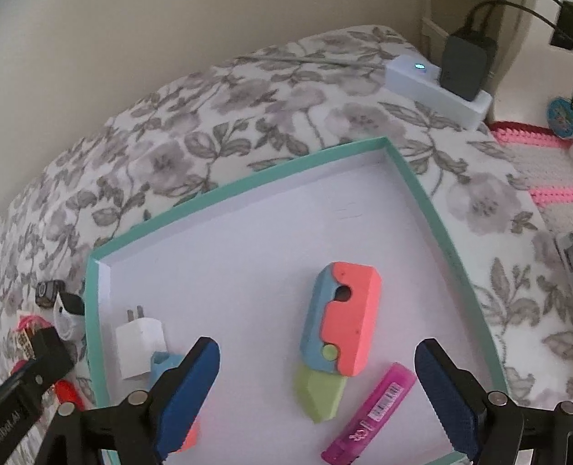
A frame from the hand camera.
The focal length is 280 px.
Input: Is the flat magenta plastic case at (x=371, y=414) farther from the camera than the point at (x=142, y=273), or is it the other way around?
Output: the point at (x=142, y=273)
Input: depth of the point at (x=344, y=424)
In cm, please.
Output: about 14.7 cm
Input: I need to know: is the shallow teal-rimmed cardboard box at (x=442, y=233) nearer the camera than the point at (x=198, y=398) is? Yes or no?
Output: no
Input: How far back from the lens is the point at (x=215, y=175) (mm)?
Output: about 263 mm
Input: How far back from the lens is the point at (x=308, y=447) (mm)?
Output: about 144 mm
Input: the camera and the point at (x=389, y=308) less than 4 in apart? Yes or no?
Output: no
